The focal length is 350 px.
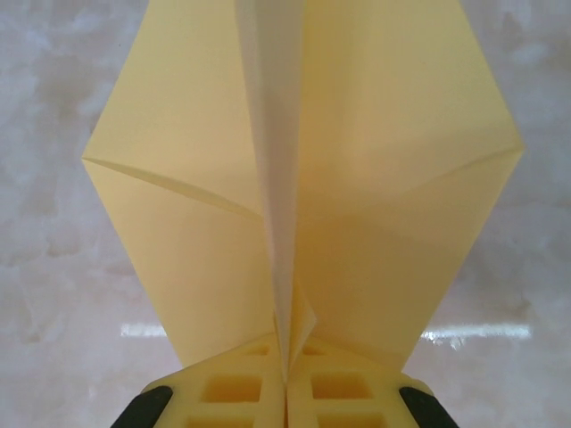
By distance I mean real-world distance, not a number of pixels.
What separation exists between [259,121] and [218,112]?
0.01 metres

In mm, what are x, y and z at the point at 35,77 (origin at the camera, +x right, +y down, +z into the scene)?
(-148, -83, 204)

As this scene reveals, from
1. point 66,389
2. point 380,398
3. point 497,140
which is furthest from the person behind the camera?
point 66,389

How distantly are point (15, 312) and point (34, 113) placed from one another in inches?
4.36

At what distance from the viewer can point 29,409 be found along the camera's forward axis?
16.6 cm

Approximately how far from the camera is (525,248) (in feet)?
0.52

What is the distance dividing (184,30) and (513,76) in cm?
16.4

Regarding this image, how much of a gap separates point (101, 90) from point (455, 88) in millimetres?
186

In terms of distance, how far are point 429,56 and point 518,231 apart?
0.11 metres

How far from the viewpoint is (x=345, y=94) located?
10.0 cm

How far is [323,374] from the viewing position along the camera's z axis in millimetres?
73

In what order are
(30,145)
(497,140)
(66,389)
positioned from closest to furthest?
1. (497,140)
2. (66,389)
3. (30,145)

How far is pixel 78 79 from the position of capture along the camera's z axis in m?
0.20

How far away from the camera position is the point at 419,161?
0.324 ft

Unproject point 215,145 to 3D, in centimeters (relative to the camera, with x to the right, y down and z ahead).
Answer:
(-2.1, -2.1, 10.4)

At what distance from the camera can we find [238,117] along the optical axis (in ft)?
0.34

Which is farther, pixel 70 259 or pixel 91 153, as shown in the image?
pixel 70 259

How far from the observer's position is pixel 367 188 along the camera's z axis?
0.10 meters

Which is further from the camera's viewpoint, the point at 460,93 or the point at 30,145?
the point at 30,145

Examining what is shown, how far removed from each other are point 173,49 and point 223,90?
21 mm

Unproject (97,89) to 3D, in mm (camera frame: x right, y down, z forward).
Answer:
(-107, -73, 198)

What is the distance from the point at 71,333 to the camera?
172 mm
